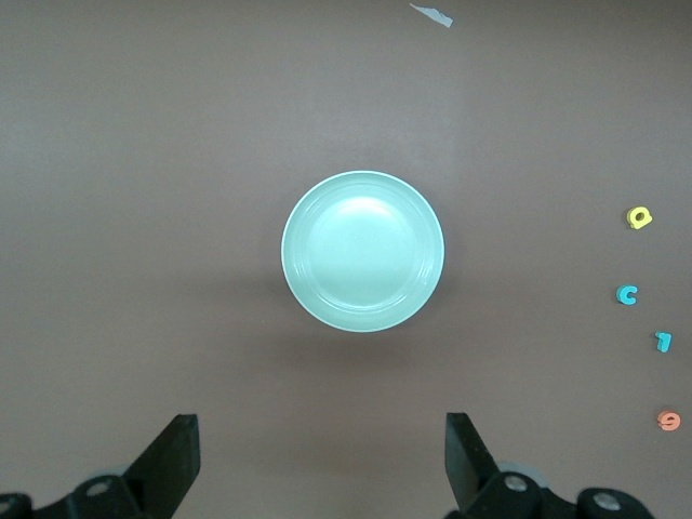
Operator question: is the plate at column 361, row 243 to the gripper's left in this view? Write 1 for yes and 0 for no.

0

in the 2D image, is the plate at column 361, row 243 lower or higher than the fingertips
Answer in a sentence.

The plate at column 361, row 243 is higher in the 2D image.

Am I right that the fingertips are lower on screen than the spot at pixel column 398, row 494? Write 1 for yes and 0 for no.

0.

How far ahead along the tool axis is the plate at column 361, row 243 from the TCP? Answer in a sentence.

Depth-wise, along the approach, the plate at column 361, row 243 lies in front of the fingers by 37.0 cm.

